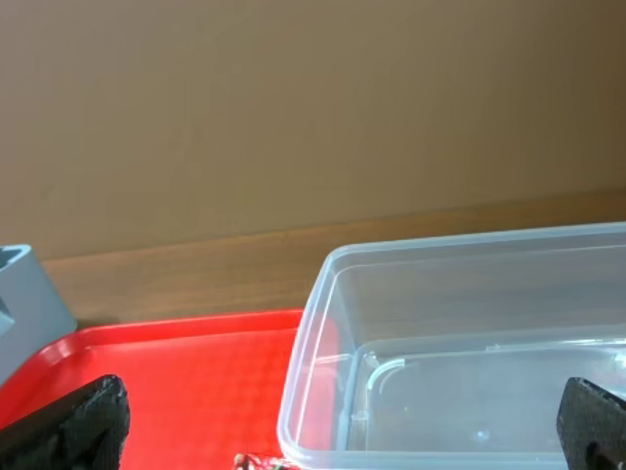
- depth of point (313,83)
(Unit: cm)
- about 55 cm
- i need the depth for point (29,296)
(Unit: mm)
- about 450 mm
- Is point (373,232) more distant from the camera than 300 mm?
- yes
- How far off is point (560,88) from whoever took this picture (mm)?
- about 515 mm
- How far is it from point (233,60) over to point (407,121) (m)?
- about 0.23 m
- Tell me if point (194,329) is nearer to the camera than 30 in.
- yes
